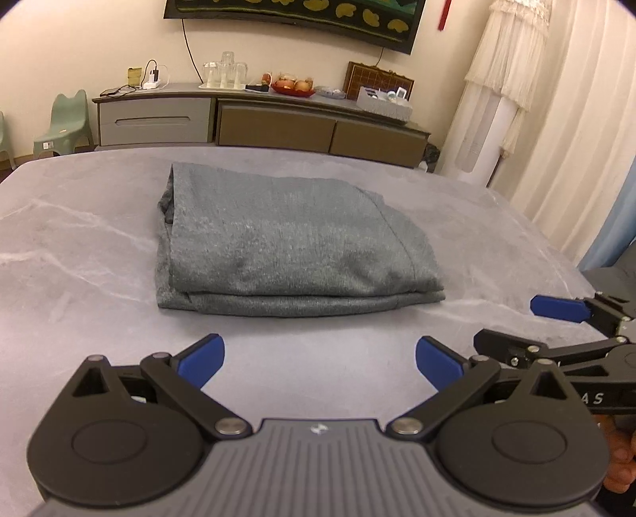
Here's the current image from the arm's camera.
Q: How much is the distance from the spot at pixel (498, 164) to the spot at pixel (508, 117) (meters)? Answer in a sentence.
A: The direct distance between the spot at pixel (498, 164) and the spot at pixel (508, 117) works out to 0.383 m.
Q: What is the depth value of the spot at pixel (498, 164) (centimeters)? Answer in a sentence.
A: Along the camera's viewing axis, the spot at pixel (498, 164) is 169.1 cm out.
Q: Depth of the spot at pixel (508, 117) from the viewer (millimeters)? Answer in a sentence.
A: Relative to the camera, the spot at pixel (508, 117) sits at a depth of 1377 mm.
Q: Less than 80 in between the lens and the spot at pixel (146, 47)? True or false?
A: true
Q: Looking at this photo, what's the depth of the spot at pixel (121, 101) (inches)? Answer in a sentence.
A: The spot at pixel (121, 101) lies at roughly 41.0 in from the camera.
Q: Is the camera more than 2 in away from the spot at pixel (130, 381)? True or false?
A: true
